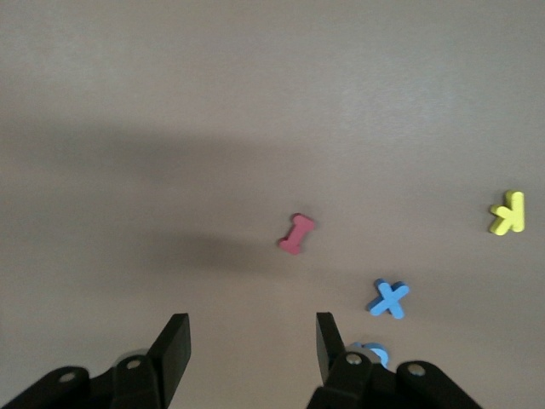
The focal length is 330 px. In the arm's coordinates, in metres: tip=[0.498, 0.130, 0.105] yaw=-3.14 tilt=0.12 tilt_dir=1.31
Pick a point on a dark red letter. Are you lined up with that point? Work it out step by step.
Dark red letter: pixel (295, 233)
Where the gripper would land: (263, 248)
Error right in the picture ≈ 0.025 m
Error up in the picture ≈ 0.015 m
Picture right, in the arm's axes = (cos(yaw), sin(yaw)) = (cos(-3.14), sin(-3.14)) = (-1.000, -0.002)
Picture up, in the arm's axes = (-sin(yaw), cos(yaw)) = (0.002, -1.000)
Move = error right · picture right + error up · picture up = 0.025 · (-1.000, -0.002) + 0.015 · (0.002, -1.000) = (-0.025, -0.015) m
Goal = tip + move = (0.498, 0.130) + (-0.025, -0.015) = (0.473, 0.115) m
Distance to move = √((-0.025)² + (-0.015)²) = 0.029 m
Lined up (within 0.02 m)? 0.029 ≥ 0.02, so no
